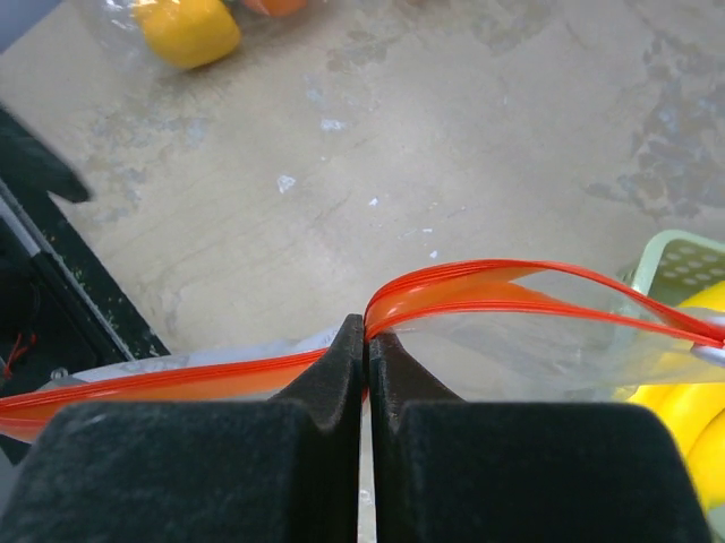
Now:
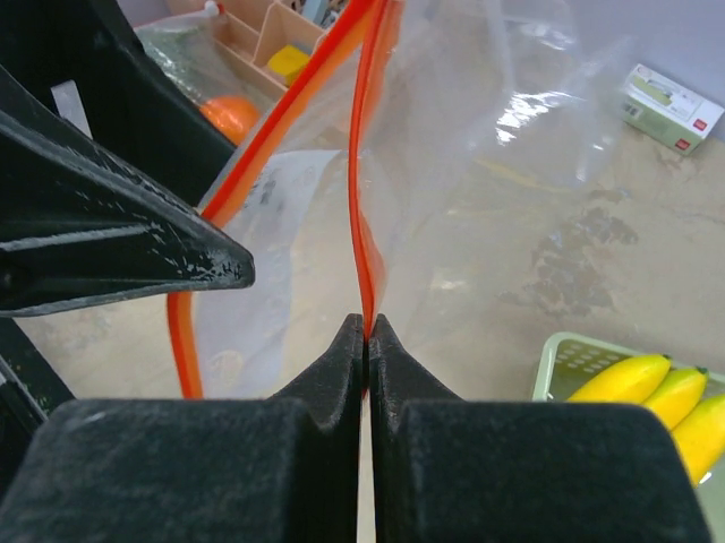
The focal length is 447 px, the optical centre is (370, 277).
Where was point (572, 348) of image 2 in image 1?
[679, 252]
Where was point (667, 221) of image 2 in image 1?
out of view
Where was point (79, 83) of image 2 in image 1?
moved
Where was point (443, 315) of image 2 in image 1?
[514, 205]
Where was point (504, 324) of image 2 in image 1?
[588, 221]
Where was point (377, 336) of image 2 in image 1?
on the gripper
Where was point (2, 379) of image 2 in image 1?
[37, 249]
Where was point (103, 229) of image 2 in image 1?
moved
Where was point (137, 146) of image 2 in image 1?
out of view
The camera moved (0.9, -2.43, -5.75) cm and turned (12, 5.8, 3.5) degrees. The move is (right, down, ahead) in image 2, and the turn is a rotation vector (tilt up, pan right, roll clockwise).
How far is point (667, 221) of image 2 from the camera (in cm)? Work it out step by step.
In image 1: out of view, so can't triangulate
Depth: about 48.7 cm
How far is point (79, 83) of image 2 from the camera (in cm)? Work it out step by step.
In image 1: it moved, so can't triangulate
Depth: about 17.3 cm
